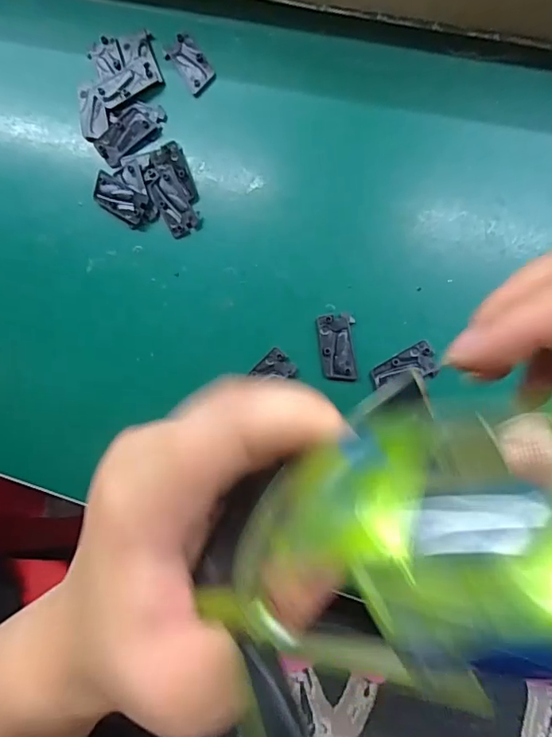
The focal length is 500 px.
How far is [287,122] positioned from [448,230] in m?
0.103

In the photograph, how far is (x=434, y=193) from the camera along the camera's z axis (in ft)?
0.842

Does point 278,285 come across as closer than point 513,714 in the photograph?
No

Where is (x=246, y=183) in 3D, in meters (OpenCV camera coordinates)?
(-0.016, -0.100, 0.273)

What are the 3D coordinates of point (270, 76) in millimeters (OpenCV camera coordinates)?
(-3, -158, 273)

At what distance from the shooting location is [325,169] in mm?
266

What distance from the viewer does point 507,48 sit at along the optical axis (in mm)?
251

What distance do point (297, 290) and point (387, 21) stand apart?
14.4cm

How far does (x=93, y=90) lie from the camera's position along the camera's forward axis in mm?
280

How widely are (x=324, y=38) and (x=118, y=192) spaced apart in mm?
136

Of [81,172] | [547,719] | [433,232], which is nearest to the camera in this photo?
[547,719]

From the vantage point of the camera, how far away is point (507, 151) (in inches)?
9.86

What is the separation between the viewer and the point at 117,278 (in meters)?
0.280

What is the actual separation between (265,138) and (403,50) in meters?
0.082

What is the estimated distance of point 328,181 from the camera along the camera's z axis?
0.266 m

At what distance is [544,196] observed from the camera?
249mm

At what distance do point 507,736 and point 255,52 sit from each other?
338 millimetres

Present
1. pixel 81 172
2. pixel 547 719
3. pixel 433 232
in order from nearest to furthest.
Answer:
pixel 547 719
pixel 433 232
pixel 81 172

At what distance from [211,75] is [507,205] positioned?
0.563ft

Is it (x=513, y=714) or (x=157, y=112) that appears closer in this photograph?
(x=513, y=714)

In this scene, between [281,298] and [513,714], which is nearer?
[513,714]

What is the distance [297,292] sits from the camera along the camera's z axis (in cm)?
26.5

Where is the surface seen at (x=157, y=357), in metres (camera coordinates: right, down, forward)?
(-0.064, -0.006, 0.274)
